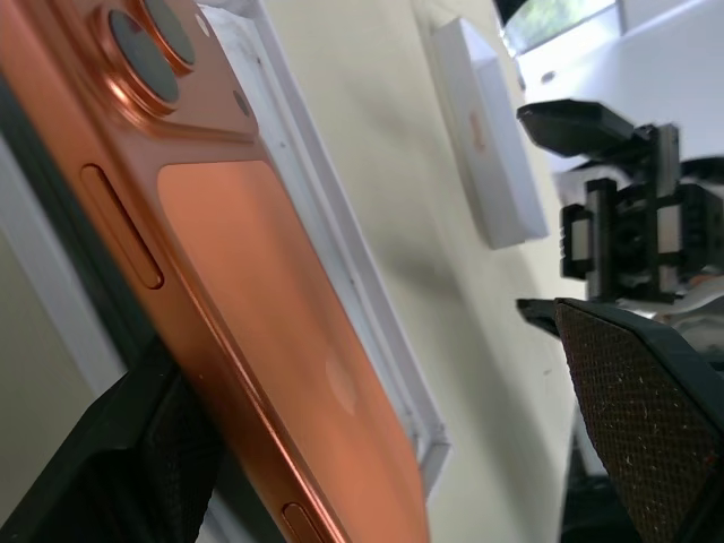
the spot at (261,358) depth estimate:
7.1 cm
the spot at (389,315) camera depth:
19.2 cm
depth margin the spot at (467,377) over the spot at (259,212):
15.0 cm
distance camera to the spot at (300,422):
7.4 cm
distance camera to the spot at (344,520):
7.6 cm
the spot at (389,315) to the spot at (467,377) dist:
8.4 cm
